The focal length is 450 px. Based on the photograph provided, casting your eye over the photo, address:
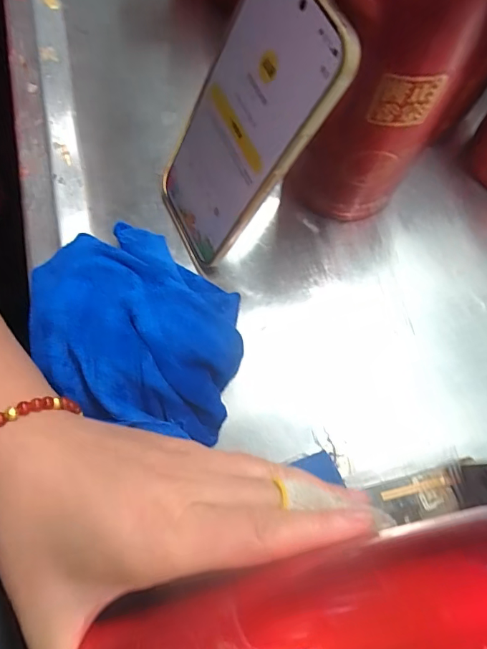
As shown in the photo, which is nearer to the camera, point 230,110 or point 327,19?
point 327,19

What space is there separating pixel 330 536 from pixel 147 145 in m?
0.29

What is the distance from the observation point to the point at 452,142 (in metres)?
0.34

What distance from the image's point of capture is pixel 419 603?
6.02 inches

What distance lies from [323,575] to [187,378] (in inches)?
4.79

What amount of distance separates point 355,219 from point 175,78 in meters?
0.18

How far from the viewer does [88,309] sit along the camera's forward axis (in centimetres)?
26.0

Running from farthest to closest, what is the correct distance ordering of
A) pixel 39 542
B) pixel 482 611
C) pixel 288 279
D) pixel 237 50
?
pixel 288 279 → pixel 237 50 → pixel 39 542 → pixel 482 611

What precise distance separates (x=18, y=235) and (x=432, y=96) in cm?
55.1

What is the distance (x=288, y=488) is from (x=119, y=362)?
11.3cm

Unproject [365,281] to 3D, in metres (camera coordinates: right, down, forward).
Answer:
(0.081, -0.029, 0.305)

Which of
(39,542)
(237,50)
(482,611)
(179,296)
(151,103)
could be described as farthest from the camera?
(151,103)

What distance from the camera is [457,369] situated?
28.9 centimetres

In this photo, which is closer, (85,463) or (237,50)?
(85,463)

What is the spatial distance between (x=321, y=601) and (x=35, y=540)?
0.358 feet

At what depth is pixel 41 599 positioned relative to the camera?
16.7 centimetres

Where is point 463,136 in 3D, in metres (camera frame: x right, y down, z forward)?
(0.161, -0.138, 0.337)

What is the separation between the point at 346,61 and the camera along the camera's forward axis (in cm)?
18.2

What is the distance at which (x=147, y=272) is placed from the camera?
0.27 m

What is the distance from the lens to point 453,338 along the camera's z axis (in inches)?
11.55

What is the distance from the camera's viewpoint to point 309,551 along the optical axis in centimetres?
17.5

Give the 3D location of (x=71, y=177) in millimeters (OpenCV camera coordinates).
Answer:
(-124, -105, 324)

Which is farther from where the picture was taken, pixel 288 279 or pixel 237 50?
pixel 288 279
